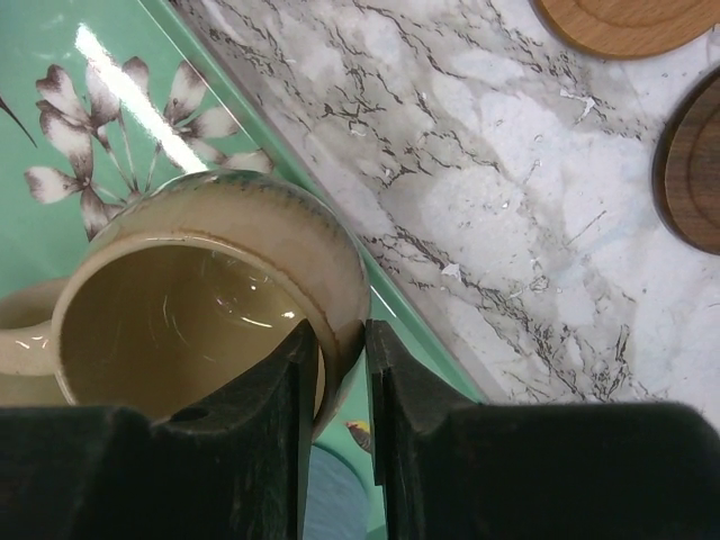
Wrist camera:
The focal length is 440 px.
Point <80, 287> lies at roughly 5 in from the camera.
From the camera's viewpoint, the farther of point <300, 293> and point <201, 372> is point <201, 372>.
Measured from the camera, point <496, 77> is 7 in away.
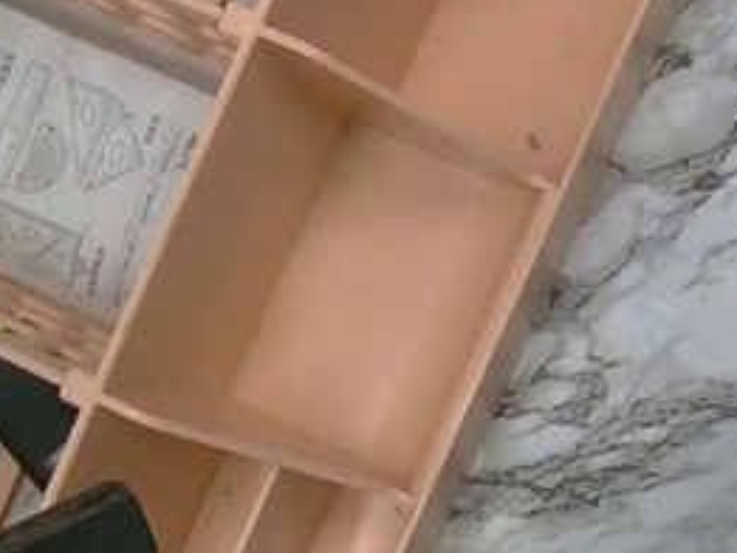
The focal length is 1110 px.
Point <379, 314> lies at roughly 11 in from the camera.
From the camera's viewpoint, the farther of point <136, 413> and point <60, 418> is point <60, 418>.
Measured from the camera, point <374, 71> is 11 in away.
